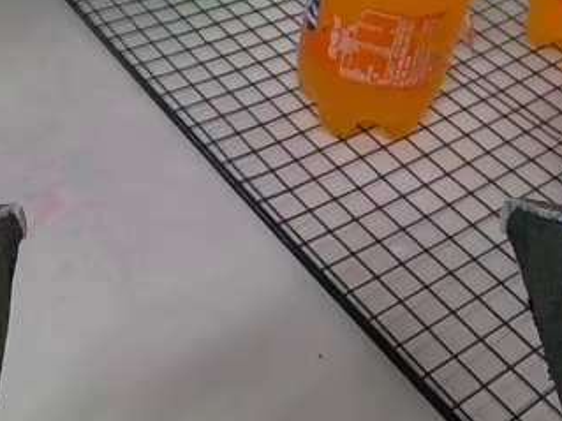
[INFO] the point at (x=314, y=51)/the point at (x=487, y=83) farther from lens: point at (x=487, y=83)
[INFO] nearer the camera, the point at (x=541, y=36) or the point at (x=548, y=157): point at (x=548, y=157)
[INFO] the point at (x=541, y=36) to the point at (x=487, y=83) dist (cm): 4.3
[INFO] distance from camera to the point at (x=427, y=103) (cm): 28.9
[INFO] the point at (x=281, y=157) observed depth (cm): 28.8
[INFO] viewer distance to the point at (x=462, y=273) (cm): 25.9
